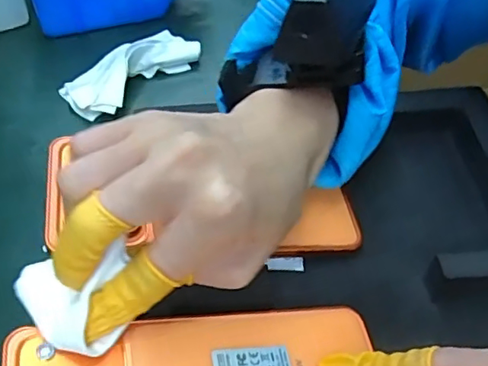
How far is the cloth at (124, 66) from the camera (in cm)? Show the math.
Opposite edges: (74, 113), (195, 40)
Real span ≈ 10.4 cm
Span in the image = √((195 - 74)² + (113 - 40)²) = 141 px
Focal length ≈ 540 px
Depth = focal length · real span / span in the image = 540 · 10.4 / 141 = 39.8 cm
